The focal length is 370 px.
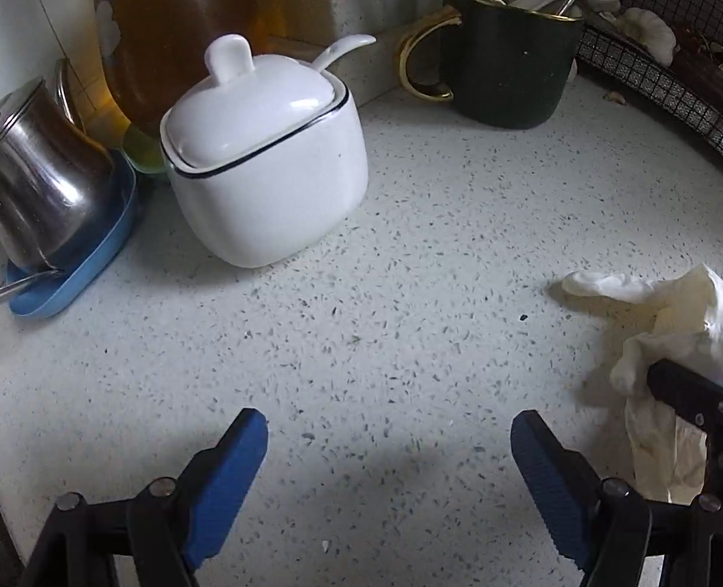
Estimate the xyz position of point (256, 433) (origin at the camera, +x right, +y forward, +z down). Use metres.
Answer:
(-0.033, 0.103, 0.042)

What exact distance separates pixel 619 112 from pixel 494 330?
24.5 centimetres

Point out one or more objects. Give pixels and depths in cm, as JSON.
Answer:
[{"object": "blue tray", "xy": [71, 283], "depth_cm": 15.8}, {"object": "white lidded sugar pot", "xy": [262, 152], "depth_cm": 11.4}]

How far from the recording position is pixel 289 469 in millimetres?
127

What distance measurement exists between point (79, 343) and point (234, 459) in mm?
153

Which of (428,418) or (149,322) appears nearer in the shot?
(428,418)

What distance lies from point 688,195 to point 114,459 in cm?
38.7

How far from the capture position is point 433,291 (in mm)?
157

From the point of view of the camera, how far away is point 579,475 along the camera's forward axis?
0.067 meters

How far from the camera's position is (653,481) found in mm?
97

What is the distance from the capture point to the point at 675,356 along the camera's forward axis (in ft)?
0.334

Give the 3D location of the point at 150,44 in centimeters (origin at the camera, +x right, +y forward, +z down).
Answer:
(-10.1, 12.1, -11.8)

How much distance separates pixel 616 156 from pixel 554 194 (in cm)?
8.0

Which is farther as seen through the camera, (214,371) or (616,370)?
(214,371)

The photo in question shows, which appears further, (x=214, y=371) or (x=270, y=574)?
(x=214, y=371)

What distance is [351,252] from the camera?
17.1 centimetres

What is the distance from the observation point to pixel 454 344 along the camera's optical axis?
0.474 feet

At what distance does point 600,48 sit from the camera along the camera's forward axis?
0.208 meters
